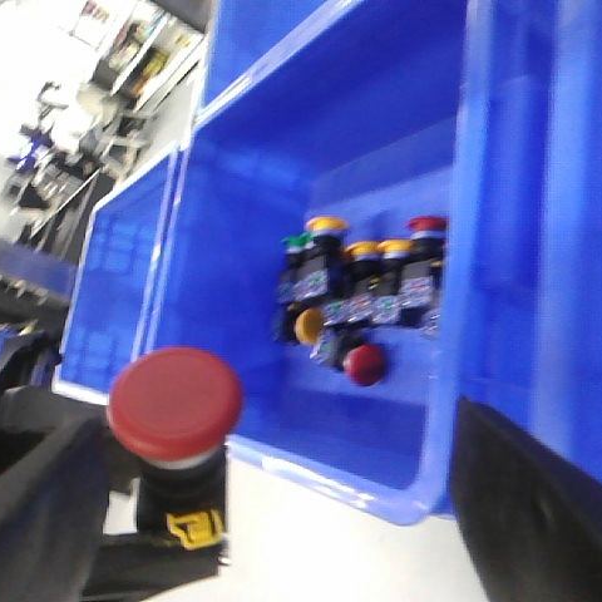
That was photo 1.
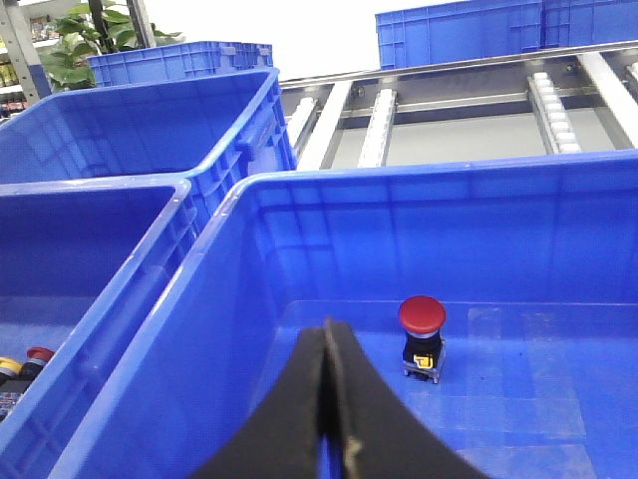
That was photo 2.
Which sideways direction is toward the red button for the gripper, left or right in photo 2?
right
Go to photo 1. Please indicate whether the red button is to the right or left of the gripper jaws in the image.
left
